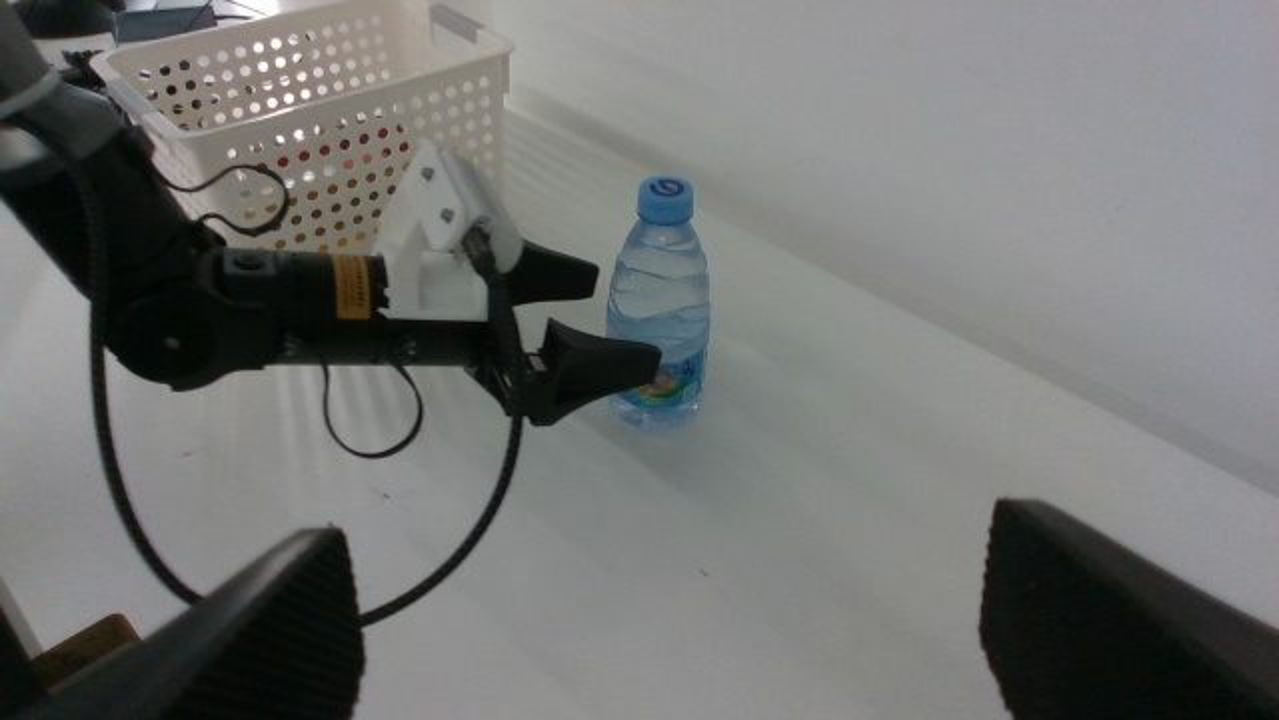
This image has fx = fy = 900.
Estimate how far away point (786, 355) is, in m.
0.633
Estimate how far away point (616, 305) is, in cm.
54.1
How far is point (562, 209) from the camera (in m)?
0.791
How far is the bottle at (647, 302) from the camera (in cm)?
53.3
